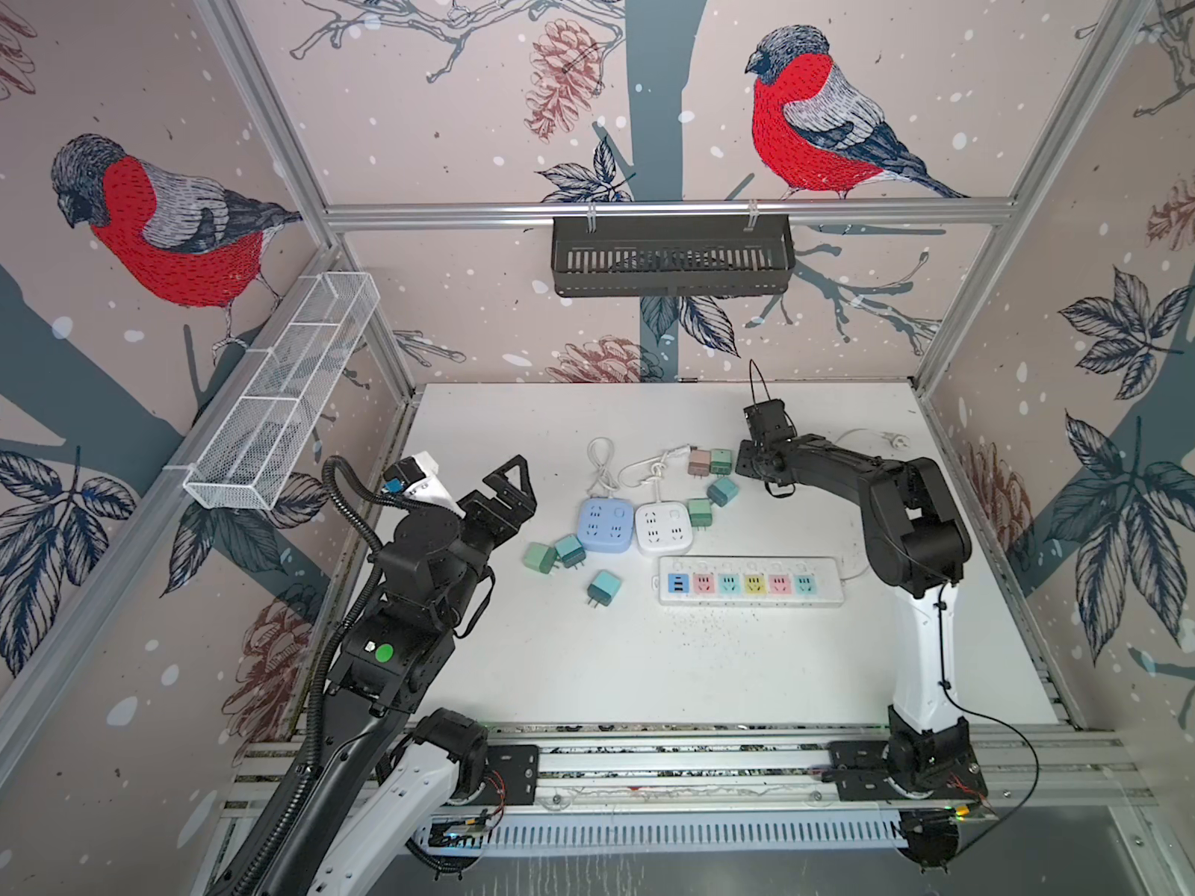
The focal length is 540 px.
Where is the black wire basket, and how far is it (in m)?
(590, 257), 0.954 m
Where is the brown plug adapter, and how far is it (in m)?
(700, 461), 1.077 m
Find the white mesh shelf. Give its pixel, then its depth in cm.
(284, 389), 80.4 cm
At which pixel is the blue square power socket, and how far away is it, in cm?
(606, 525), 97.0 cm
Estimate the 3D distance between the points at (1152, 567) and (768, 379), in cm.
73.4
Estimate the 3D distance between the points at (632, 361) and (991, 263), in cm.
72.4
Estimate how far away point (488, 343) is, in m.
1.188
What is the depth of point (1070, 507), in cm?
83.6
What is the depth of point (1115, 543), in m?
0.752
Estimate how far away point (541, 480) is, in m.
1.081
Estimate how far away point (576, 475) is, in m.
1.082
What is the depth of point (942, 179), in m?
0.920
